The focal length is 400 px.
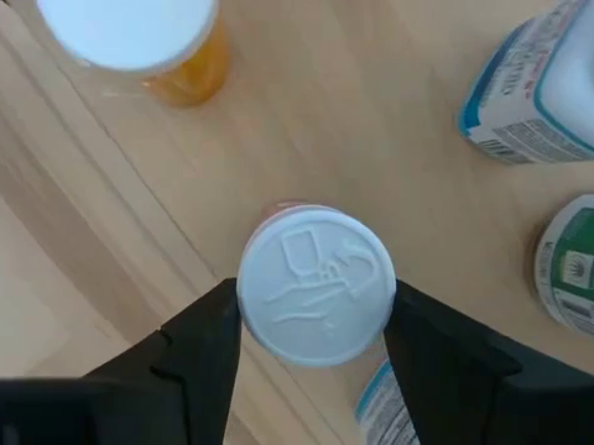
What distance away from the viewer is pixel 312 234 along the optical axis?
92 millimetres

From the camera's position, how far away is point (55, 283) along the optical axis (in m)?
0.210

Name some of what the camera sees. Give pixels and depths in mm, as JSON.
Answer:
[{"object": "orange bottle", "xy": [146, 45], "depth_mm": 99}, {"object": "white cap", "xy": [316, 303], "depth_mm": 94}]

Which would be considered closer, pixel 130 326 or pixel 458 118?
pixel 458 118

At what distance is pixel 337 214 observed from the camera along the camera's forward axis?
0.093m

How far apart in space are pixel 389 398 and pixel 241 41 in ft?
0.518

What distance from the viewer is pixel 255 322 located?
0.094m

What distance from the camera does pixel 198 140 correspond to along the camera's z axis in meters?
0.167

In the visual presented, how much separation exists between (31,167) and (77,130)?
0.032 metres

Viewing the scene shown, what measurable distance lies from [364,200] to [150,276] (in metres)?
0.122

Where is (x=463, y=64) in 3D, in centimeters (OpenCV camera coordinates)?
(7.0, -6.7, 17.2)

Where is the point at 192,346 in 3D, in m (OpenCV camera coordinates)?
(-0.018, 0.021, 0.066)

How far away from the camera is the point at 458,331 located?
0.074 m

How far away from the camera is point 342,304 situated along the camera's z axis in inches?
3.73

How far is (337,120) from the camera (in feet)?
0.557

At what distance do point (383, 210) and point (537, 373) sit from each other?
11.8cm

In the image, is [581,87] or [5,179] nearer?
[581,87]

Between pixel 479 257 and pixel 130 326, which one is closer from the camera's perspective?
pixel 479 257
